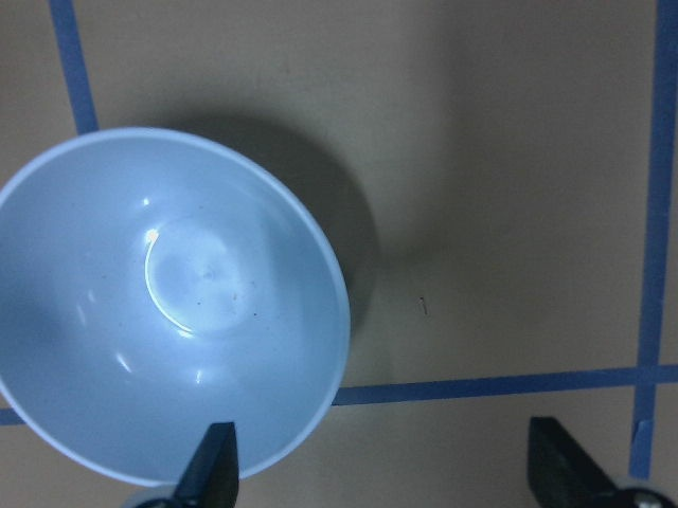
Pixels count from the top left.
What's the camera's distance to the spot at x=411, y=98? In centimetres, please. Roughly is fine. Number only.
20

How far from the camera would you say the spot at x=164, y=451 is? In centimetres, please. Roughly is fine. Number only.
20

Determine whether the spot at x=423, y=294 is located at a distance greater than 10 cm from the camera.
Yep

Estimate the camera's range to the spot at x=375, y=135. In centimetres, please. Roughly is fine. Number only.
21

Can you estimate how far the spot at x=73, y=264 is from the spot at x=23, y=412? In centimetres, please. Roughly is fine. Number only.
6

